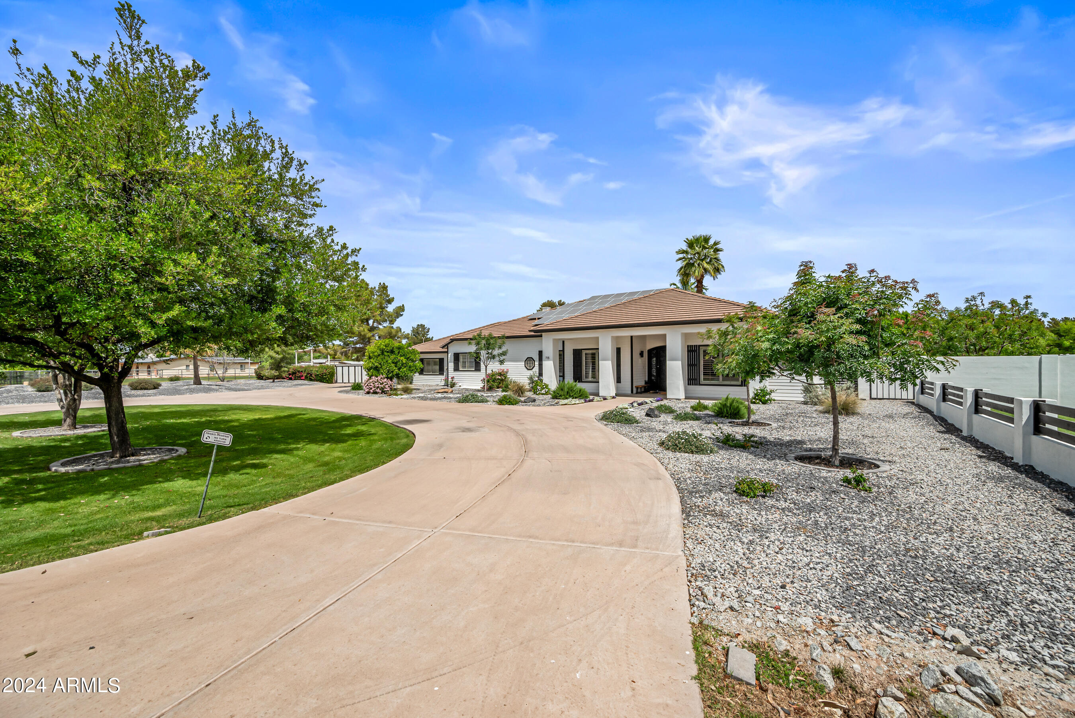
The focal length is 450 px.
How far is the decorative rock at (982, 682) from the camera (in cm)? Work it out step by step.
Endpoints: (961, 664), (1001, 703)
Actual size ≈ 35.9 cm
Size in the image = sqrt((1001 - 961)^2 + (703 - 664)^2) = 56 px
Distance = focal length * actual size / size in the image = 450 * 35.9 / 56 = 288.5 cm
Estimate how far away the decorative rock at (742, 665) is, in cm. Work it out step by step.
Endpoints: (730, 644), (754, 685)
Actual size ≈ 31.7 cm
Size in the image = sqrt((754 - 730)^2 + (685 - 644)^2) = 48 px
Distance = focal length * actual size / size in the image = 450 * 31.7 / 48 = 297.2 cm
